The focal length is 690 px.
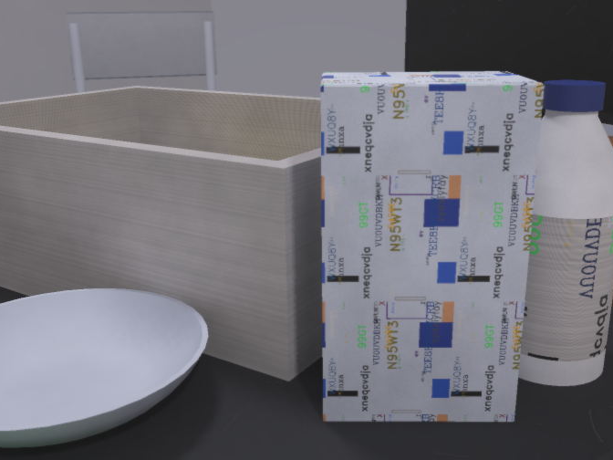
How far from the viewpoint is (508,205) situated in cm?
30.4

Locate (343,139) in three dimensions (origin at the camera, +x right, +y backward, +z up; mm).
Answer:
(16, -297, 39)

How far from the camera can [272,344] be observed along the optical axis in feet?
1.24

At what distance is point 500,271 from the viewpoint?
1.028 ft

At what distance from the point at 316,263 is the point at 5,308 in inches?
7.35

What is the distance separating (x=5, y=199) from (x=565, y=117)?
1.218 feet

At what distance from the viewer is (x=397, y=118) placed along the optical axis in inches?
11.56

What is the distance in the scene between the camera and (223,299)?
39.1 cm

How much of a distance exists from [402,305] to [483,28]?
1.937 feet

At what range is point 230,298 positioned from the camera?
0.39 m

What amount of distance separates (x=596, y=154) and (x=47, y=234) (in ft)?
1.14

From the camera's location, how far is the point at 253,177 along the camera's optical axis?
355 millimetres

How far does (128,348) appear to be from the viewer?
404 millimetres

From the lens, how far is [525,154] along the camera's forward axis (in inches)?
11.68

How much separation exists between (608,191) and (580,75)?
40.0 centimetres

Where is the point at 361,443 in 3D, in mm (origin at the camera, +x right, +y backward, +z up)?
(26, -323, -101)

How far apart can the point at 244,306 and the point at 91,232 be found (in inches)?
4.94

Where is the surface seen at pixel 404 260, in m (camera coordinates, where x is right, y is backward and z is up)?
(0.045, -0.313, -0.014)
